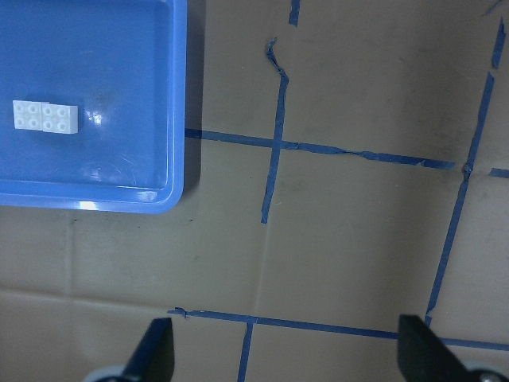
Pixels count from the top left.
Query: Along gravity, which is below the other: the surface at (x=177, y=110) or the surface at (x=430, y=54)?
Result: the surface at (x=430, y=54)
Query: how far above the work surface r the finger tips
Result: 306 millimeters
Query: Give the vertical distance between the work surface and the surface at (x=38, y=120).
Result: 20 millimeters
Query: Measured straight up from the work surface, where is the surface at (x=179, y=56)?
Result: 30 millimeters
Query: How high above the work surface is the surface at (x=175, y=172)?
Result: 30 millimeters
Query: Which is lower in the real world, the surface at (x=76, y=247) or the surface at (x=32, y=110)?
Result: the surface at (x=76, y=247)
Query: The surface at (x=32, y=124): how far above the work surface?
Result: 20 millimeters
